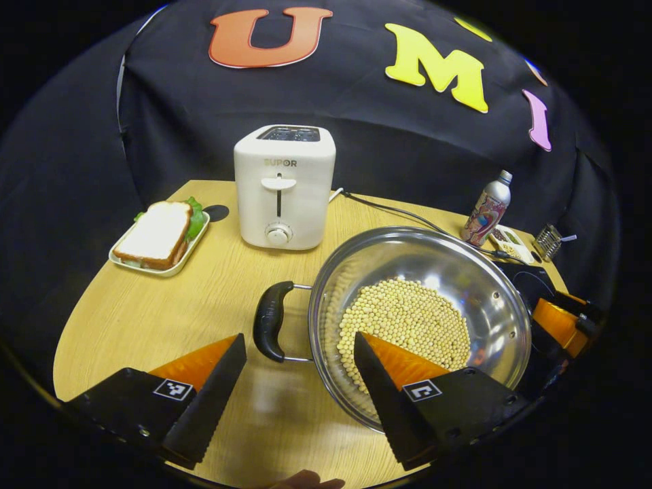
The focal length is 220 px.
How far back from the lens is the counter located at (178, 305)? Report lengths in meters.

It's about 0.198 meters away.

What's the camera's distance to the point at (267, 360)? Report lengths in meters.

The camera is 0.175 meters from the point at (267, 360).

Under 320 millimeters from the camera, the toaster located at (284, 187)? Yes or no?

Yes.

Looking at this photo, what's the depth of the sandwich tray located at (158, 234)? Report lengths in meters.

It's roughly 0.228 meters from the lens.

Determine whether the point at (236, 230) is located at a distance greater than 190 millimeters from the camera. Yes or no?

Yes.

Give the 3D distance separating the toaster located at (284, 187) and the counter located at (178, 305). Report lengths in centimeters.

~19.3 centimeters

